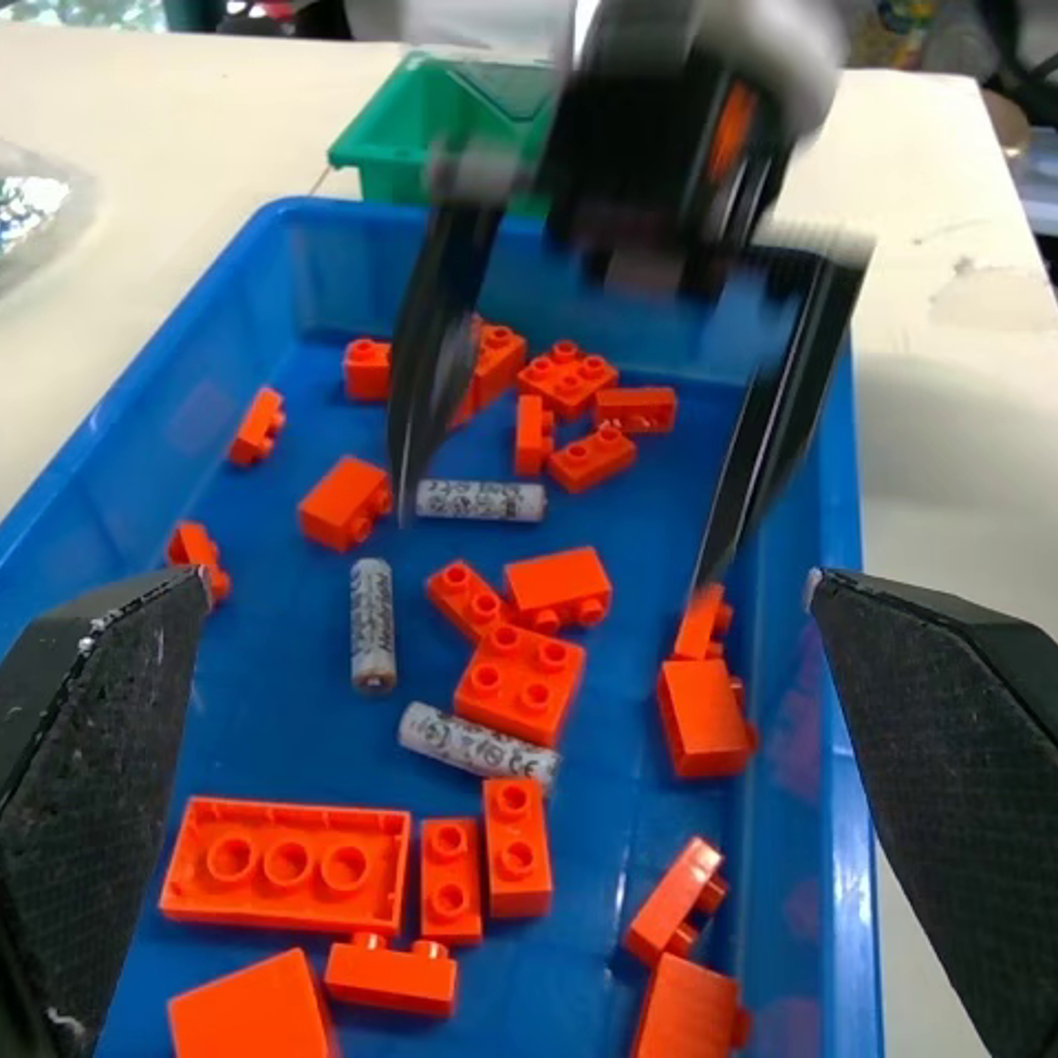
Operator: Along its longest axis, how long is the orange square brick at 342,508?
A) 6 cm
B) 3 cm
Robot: B)
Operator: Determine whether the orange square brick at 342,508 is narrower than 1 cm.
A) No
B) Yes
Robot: A)
